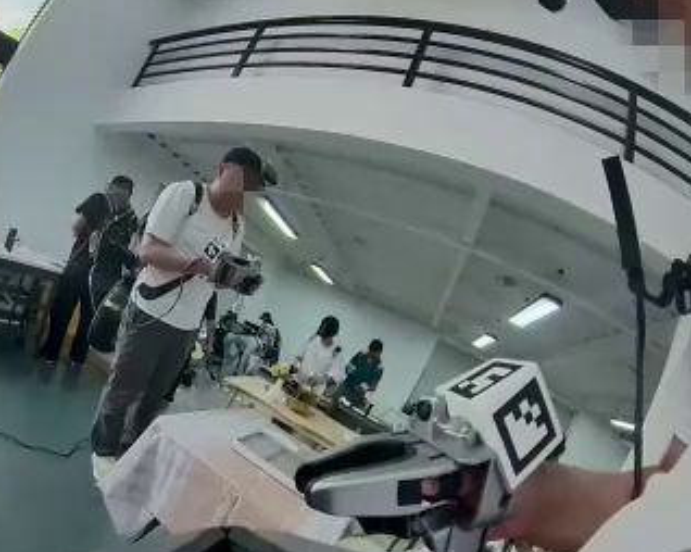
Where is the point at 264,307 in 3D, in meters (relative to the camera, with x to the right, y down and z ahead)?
(-1.242, 0.465, 5.045)

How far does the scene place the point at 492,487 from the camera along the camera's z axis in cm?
19.3

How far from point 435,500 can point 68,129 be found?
14.184 feet

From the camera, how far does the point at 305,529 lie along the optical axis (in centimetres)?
65.0

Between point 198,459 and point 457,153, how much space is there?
2158 mm

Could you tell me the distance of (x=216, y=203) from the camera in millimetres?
1341

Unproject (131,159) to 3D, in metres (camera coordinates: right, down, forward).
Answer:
(-2.514, -1.630, 3.604)

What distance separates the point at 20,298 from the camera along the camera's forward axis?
1.775 metres

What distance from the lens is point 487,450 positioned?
20.2 centimetres

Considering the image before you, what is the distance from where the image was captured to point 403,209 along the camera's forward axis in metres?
3.620

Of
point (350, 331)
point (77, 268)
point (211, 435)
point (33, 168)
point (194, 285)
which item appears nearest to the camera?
point (211, 435)

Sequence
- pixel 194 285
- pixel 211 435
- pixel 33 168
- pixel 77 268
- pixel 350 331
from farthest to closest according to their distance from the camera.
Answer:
pixel 350 331 > pixel 33 168 > pixel 77 268 > pixel 194 285 > pixel 211 435

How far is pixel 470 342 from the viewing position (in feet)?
16.279

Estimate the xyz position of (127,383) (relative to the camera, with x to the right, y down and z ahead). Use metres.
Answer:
(-0.935, 0.439, 1.153)

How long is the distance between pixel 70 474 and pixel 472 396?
66.45 inches

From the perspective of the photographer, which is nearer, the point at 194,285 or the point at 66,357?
the point at 194,285

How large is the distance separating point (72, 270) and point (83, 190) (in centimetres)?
175.0

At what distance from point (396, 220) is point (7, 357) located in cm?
387.8

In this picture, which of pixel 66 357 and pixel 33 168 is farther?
pixel 33 168

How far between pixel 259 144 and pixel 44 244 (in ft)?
8.514

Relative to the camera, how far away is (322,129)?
236.1 cm

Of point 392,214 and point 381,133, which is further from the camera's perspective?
point 392,214

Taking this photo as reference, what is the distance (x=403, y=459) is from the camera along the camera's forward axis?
232 millimetres
